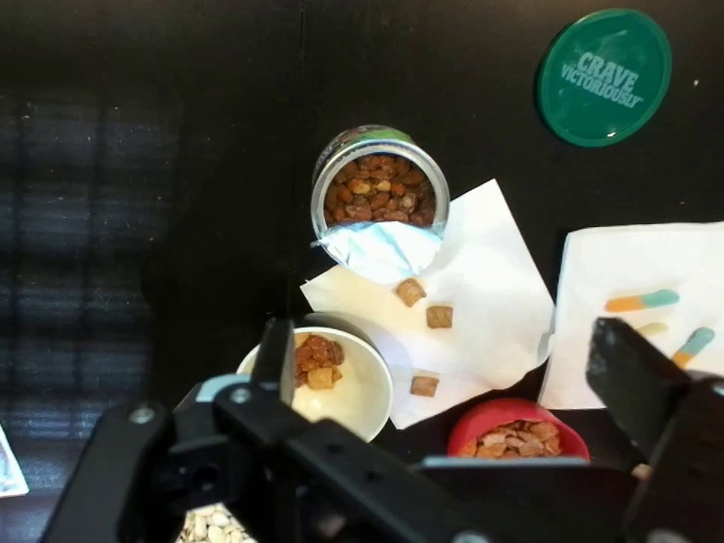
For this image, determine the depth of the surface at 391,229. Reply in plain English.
The distance from the camera to the surface at 391,229 is 13.3 inches.
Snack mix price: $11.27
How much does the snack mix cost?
$11.27
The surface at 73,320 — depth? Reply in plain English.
The distance between the lens and the surface at 73,320 is 16.6 inches.
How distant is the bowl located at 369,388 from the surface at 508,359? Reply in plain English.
The estimated distance from the bowl located at 369,388 to the surface at 508,359 is 4.8 inches.
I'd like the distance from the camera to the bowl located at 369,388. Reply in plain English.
From the lens, the bowl located at 369,388 is about 16.7 inches away.
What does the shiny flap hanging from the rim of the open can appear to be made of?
It appears to be made of silvery foil.
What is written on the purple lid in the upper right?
The lid is green rather than purple, and it reads "CRAVE VICTORIOUSLY".
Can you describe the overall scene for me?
Various snacks are laid out on a dark tabletop, seen from above with black gripper parts in the foreground. There is an open can of nuts, a white bowl and a red bowl holding food, and white napkins with small brown squares and two-tone gummy-like candies on them. A round green lid lies in the upper right.
